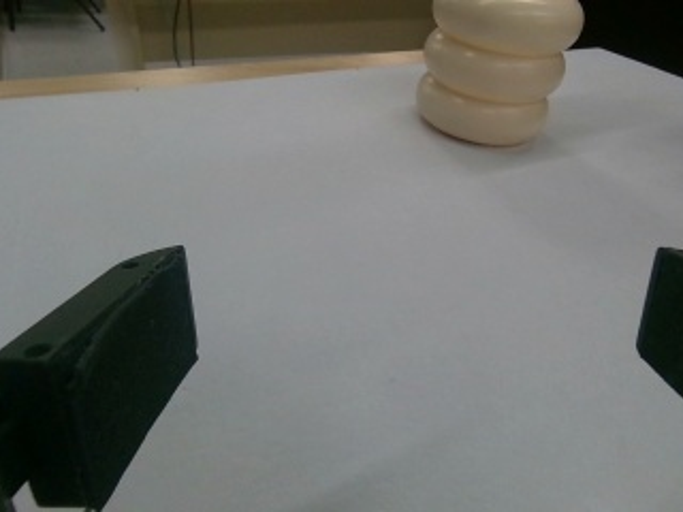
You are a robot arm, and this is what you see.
Question: What's the distance to the cream pot at pixel [496, 69] from the camera position (inches)? Answer in a sentence.
Answer: It's about 11.9 inches away.

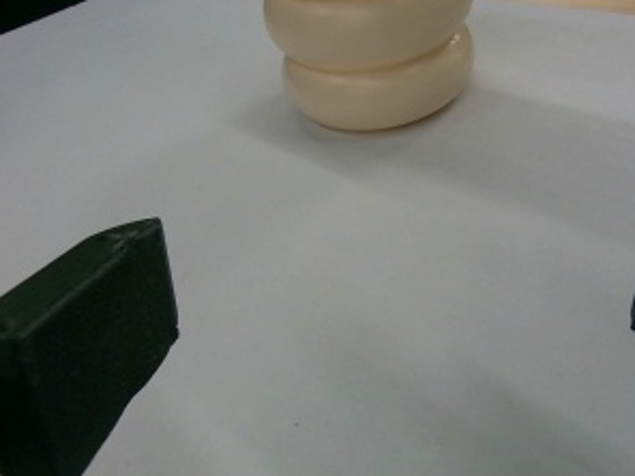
Question: What's the distance to the pot at pixel [372, 54] from the camera position (inches)? Answer in a sentence.
Answer: It's about 8.1 inches away.

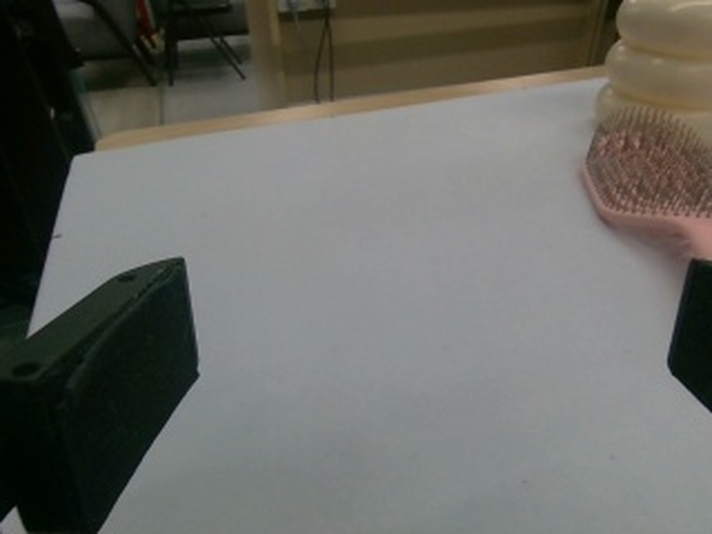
Question: What's the distance to the cup at pixel [688, 67] from the camera position (inches)? Answer in a sentence.
Answer: It's about 12.0 inches away.

